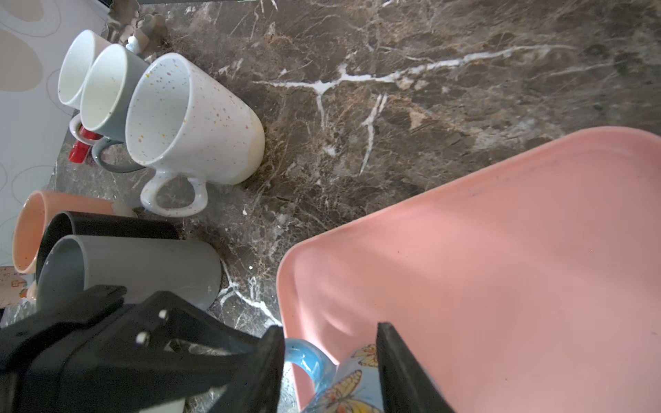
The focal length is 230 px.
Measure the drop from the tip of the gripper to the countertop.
Roughly 10.3 centimeters
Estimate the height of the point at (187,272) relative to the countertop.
Roughly 4.1 centimeters
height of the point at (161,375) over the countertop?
Roughly 13.1 centimeters
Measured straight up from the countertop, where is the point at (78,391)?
Roughly 15.0 centimeters
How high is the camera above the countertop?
Roughly 19.5 centimeters
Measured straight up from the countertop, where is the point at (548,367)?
Roughly 0.0 centimeters
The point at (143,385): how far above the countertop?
Roughly 13.5 centimeters
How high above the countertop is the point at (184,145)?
Roughly 8.8 centimeters
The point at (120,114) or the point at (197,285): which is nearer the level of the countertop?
The point at (197,285)
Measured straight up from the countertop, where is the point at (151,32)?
Roughly 2.1 centimeters
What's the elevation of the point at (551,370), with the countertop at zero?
Roughly 0.0 centimeters
